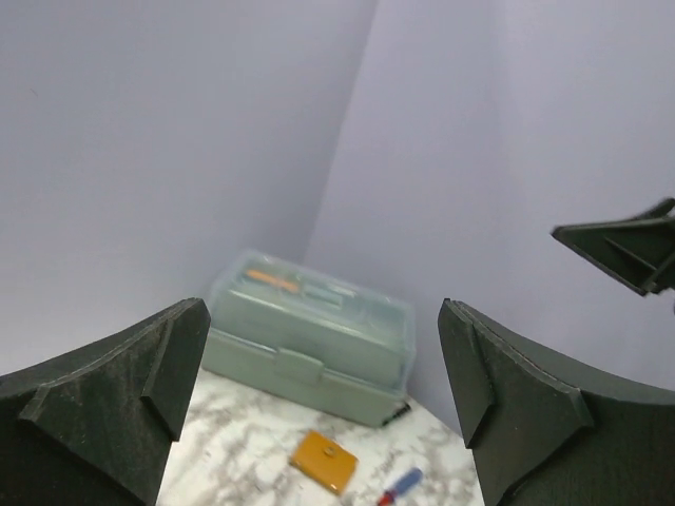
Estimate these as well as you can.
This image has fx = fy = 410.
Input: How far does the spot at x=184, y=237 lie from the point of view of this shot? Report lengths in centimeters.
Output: 82.0 centimeters.
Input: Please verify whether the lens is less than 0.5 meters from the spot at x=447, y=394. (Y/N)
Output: N.
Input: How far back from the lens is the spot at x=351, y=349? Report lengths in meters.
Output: 0.778 meters.
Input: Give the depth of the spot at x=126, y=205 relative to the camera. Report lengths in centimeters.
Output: 69.4 centimeters.
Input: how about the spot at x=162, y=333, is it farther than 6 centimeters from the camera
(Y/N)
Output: Y.
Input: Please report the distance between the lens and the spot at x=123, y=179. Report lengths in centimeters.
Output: 66.9 centimeters.
